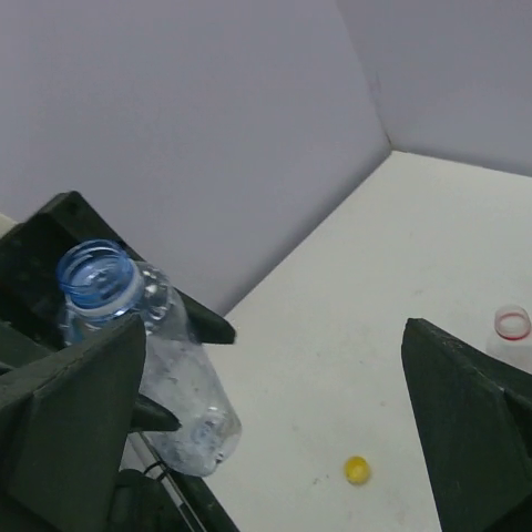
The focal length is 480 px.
### Tell the distance of the fingers tips to the small bottle near (x=114, y=287).
[1] 7.9 centimetres
[2] 5.3 centimetres
1

